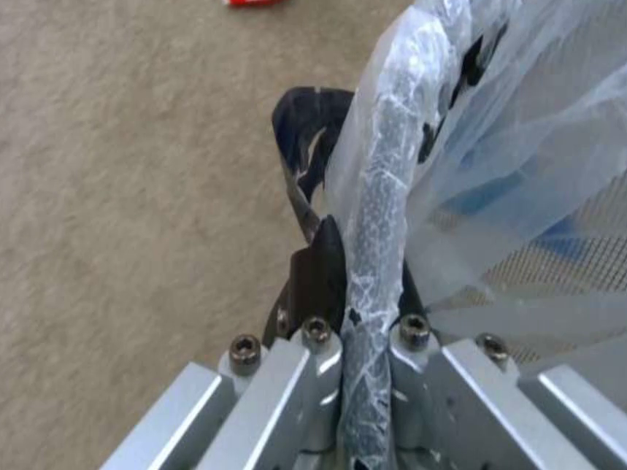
Tell me the distance from the viewpoint to the spot at pixel (93, 47). Give it in metres. Roughly is fine. Answer in a sentence. -> The spot at pixel (93, 47) has a depth from the camera of 0.44 m.
Tell me the distance from the viewpoint to the spot at pixel (370, 36). Give it in metres. Roughly is fine. Answer in a sentence. -> The spot at pixel (370, 36) has a depth from the camera of 0.51 m.
Tell me the distance from the viewpoint to the spot at pixel (28, 16). Give it in metres. Roughly is fine. Answer in a sentence. -> The spot at pixel (28, 16) has a depth from the camera of 0.43 m.
Tell me the distance from the viewpoint to the spot at pixel (79, 300). Give it in metres. Roughly is fine. Answer in a sentence. -> The spot at pixel (79, 300) has a depth from the camera of 0.35 m.
Tell me the distance from the viewpoint to the spot at pixel (25, 290). Give it in metres. Roughly is fine. Answer in a sentence. -> The spot at pixel (25, 290) has a depth from the camera of 0.35 m.
Tell me the distance from the viewpoint to the spot at pixel (229, 245). Give it in metres. Roughly is fine. Answer in a sentence. -> The spot at pixel (229, 245) has a depth from the camera of 0.39 m.
How much distance separates the camera from the spot at pixel (100, 413), in metres? Roughly is fine. Answer in a sentence. -> The camera sees the spot at pixel (100, 413) at a depth of 0.33 m.
I'm wondering how far the spot at pixel (370, 36) is from the spot at pixel (93, 47). Give it in metres. Roughly is fine. Answer in a sentence. -> The spot at pixel (370, 36) lies at a distance from the spot at pixel (93, 47) of about 0.36 m.
